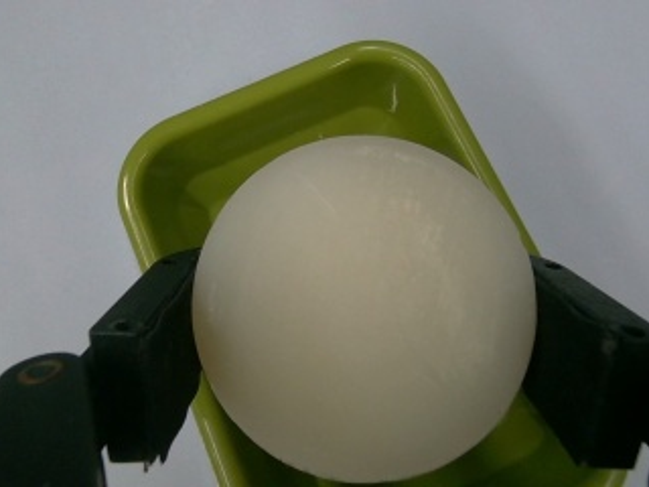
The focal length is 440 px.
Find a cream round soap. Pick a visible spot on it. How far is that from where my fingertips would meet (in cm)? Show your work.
Where the fingertips would meet: pixel (344, 268), depth ≈ 11.2 cm
Cream round soap: pixel (366, 305), depth ≈ 6.8 cm
Ahead = object depth - fingertip depth = 6.8 - 11.2 = -4.4 cm
Right of the fingertips ≈ 0.0 cm
Down from the fingertips ≈ 0.3 cm
Distance = √(ahead² + right² + down²) = √((-4.4)² + 0.0² + 0.3²) = 4.4 cm
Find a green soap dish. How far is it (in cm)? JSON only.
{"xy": [368, 88], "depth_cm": 12.8}
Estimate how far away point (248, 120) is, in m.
0.122
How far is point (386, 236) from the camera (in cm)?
6.8
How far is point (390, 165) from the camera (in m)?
0.071
